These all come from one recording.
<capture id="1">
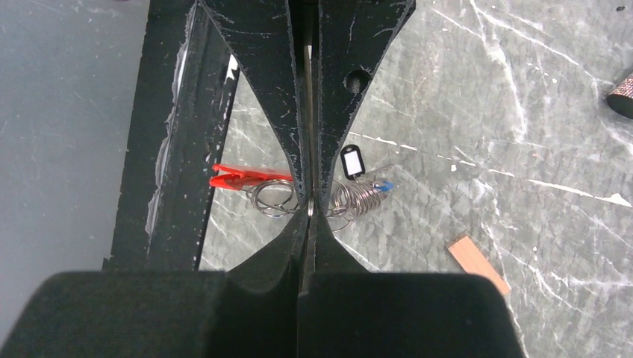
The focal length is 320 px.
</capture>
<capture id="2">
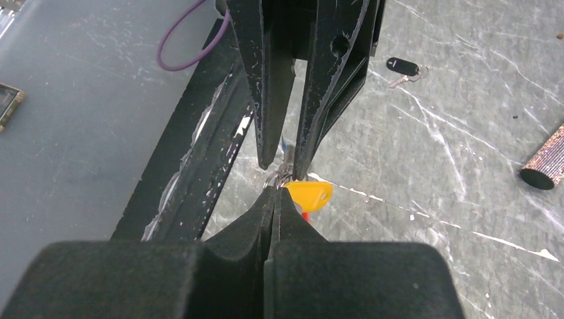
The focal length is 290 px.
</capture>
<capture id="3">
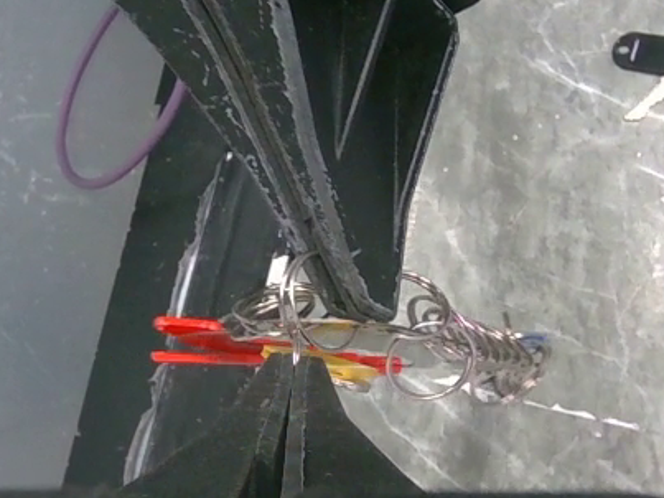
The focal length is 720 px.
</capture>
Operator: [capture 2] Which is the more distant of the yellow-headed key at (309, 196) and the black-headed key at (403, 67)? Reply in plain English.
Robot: The black-headed key lies farther out.
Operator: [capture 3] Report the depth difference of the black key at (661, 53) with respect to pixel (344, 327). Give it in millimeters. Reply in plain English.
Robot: 241 millimetres.
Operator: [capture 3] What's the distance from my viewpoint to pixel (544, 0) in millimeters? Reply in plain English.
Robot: It's roughly 441 millimetres from the lens.
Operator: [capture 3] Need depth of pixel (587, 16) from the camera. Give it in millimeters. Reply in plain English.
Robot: 431 millimetres.
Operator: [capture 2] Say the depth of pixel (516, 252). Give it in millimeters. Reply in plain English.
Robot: Roughly 357 millimetres.
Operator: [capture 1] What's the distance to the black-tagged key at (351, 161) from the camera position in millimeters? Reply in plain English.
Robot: Approximately 357 millimetres.
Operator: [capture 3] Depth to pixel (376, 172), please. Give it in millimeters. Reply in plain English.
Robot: The camera is 169 millimetres from pixel (376, 172).
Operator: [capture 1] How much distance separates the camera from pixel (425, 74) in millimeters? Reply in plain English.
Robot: Estimated at 338 millimetres.
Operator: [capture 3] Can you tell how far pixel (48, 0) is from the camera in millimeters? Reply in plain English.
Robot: 551 millimetres from the camera.
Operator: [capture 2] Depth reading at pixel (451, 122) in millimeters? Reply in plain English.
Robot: About 411 millimetres.
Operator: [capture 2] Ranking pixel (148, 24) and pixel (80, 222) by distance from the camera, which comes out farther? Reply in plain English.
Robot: That's pixel (148, 24).
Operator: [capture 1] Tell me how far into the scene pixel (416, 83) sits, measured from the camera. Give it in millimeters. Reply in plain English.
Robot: 340 millimetres or so.
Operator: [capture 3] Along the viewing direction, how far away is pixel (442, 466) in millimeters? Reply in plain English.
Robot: That's 399 millimetres.
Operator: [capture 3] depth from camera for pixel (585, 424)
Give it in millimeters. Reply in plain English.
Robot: The depth is 383 millimetres.
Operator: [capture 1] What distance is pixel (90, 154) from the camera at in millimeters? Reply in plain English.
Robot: Looks like 404 millimetres.
